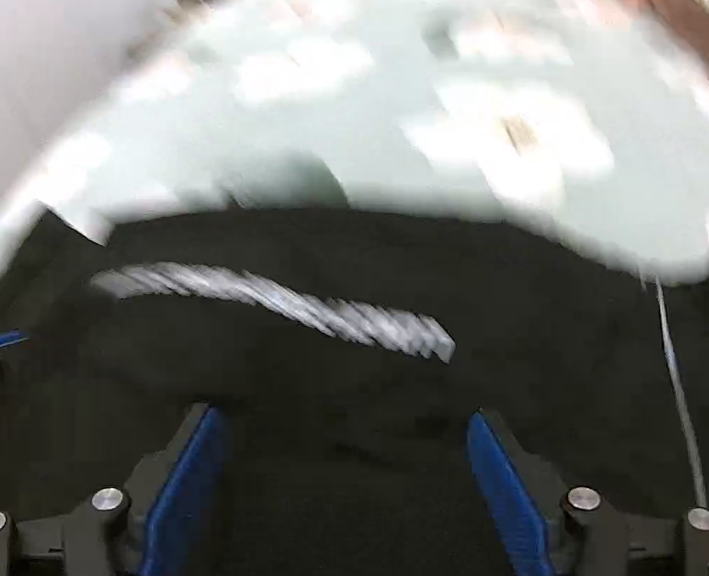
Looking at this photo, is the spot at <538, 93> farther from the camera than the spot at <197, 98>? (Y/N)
N.

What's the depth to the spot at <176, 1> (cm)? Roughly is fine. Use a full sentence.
The z-distance from the camera to the spot at <176, 1> is 151 centimeters.

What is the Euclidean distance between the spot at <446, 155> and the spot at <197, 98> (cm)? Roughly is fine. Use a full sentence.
The distance separating the spot at <446, 155> and the spot at <197, 98> is roughly 39 centimeters.

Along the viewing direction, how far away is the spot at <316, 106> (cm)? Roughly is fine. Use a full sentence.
In camera coordinates, the spot at <316, 106> has a depth of 46 centimeters.

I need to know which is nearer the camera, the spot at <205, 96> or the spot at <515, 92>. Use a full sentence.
From the camera's viewpoint, the closer of the spot at <205, 96> and the spot at <515, 92> is the spot at <515, 92>.

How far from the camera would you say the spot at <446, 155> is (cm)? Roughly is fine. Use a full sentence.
Seen from the camera, the spot at <446, 155> lies at a depth of 36 centimeters.

